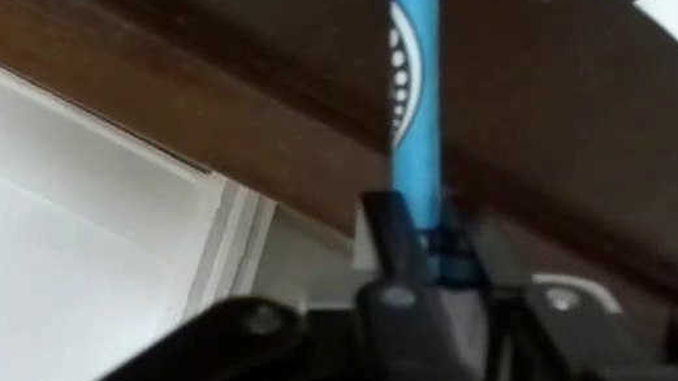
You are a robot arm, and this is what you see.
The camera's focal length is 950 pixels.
nearest pick (the spot at pixel column 258, row 150, the spot at pixel column 67, row 112) - the spot at pixel column 258, row 150
distance camera to the spot at pixel column 234, row 329 - 117 mm
farther from viewpoint the spot at pixel column 499, row 252 vs the spot at pixel column 302, row 233 - the spot at pixel column 302, row 233
farther of the spot at pixel column 301, row 180 and the spot at pixel column 21, row 135 - the spot at pixel column 21, row 135
Euclidean distance the spot at pixel column 302, row 233 to the spot at pixel column 301, row 180 - 1244 mm
